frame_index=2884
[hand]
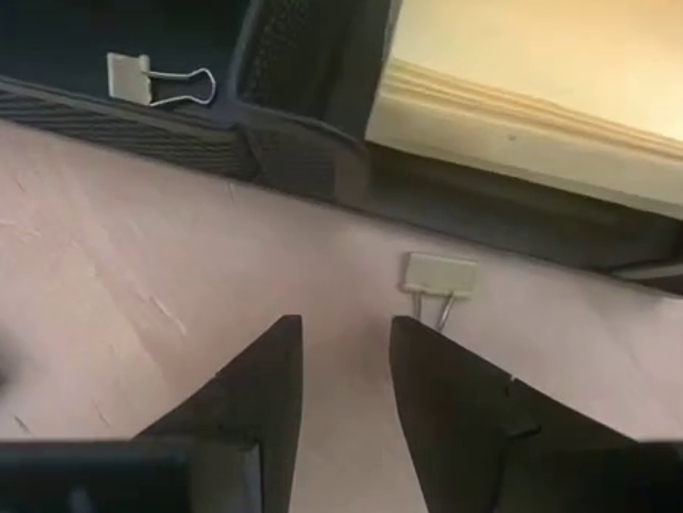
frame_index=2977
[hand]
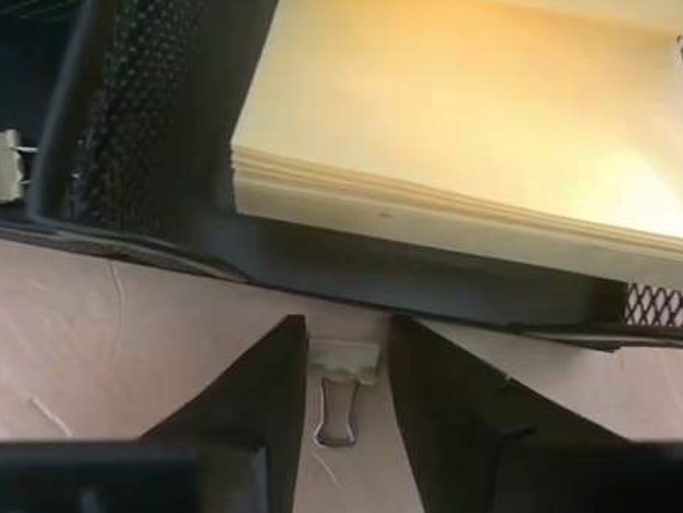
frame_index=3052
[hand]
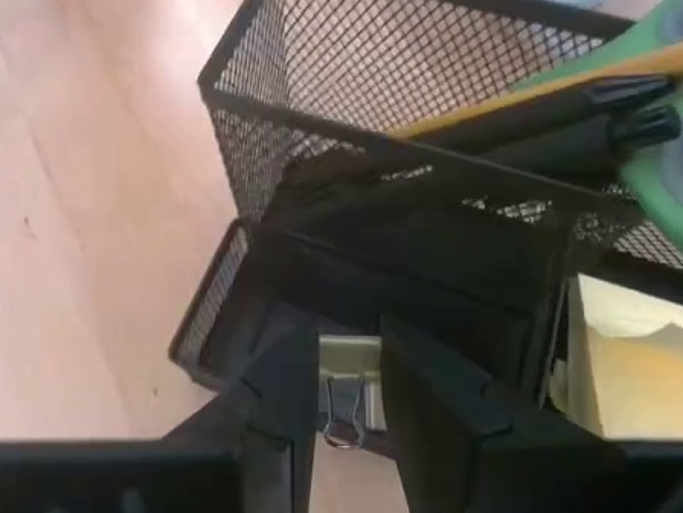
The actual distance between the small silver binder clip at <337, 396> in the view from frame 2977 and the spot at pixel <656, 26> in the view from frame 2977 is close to 9.4 cm.
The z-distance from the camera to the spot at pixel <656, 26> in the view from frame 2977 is 9.4 cm.
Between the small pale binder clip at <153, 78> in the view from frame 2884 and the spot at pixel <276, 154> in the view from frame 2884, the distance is 5.2 cm.
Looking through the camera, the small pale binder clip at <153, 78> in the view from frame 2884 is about 11.9 cm away.
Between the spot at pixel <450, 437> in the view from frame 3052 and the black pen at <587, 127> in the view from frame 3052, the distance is 6.8 cm.
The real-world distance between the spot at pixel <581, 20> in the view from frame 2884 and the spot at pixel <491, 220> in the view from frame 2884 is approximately 4.5 cm.
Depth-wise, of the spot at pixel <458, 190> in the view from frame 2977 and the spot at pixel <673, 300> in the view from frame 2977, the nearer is the spot at pixel <458, 190> in the view from frame 2977.
